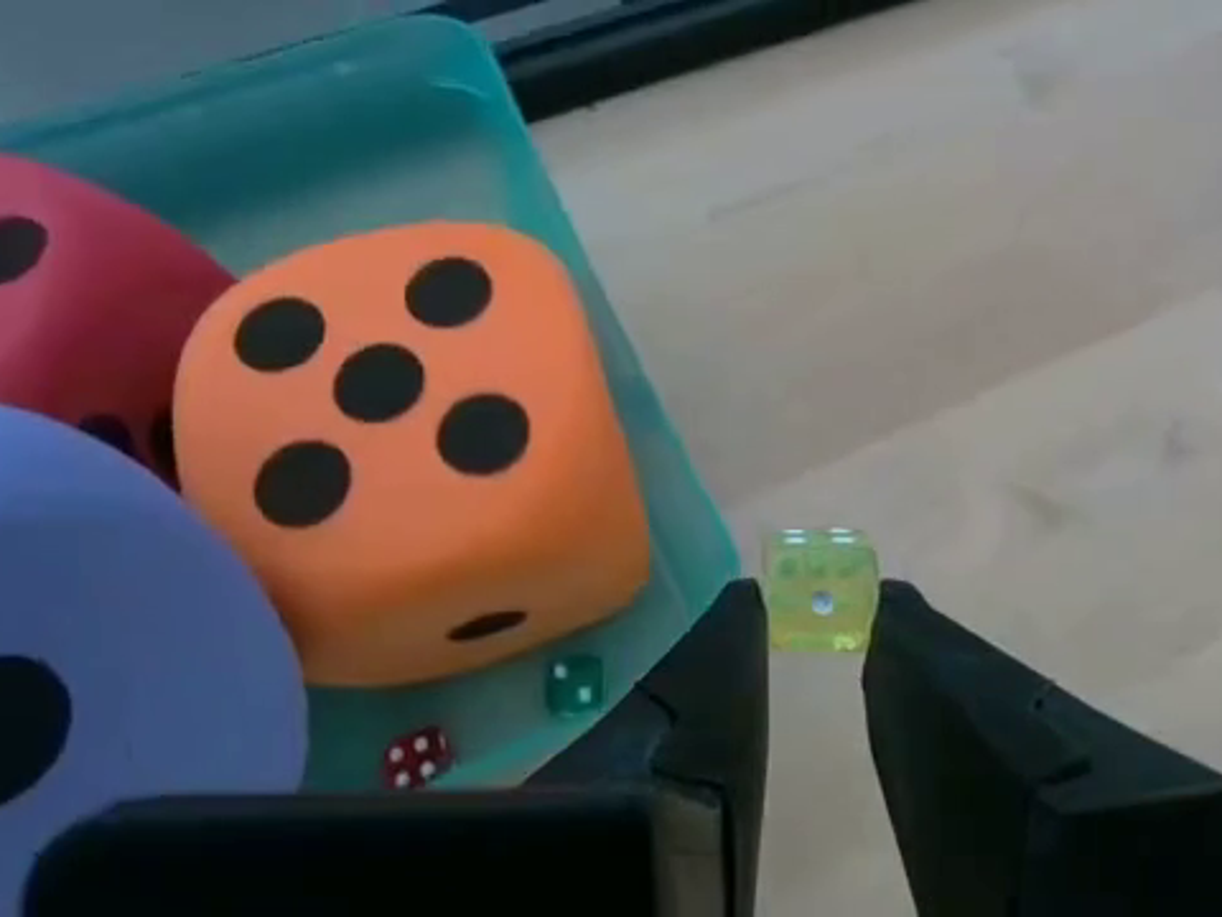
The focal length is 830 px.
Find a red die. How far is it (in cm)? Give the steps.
Pixel: (416, 762)
Edge pixels: (383, 776), (449, 743)
Size in pixels = √((449 − 383)² + (776 − 743)²) = 74 px
Physical size ≈ 1.7 cm
Distance from the camera = focal length × physical size ÷ size in pixels = 830 × 1.7 ÷ 74 = 19.1 cm
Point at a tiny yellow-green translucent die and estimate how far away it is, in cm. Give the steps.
Pixel: (818, 576)
Edge pixels: (819, 531), (819, 650)
Size in pixels = 650 − 531 = 119 px
Physical size ≈ 1.5 cm
Distance from the camera = focal length × physical size ÷ size in pixels = 830 × 1.5 ÷ 119 = 10.5 cm
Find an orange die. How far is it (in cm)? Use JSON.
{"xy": [406, 449], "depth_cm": 14.9}
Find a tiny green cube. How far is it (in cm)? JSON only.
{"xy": [574, 676], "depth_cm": 21.2}
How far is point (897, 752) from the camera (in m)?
0.087
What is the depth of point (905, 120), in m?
0.298
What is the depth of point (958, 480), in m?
0.244
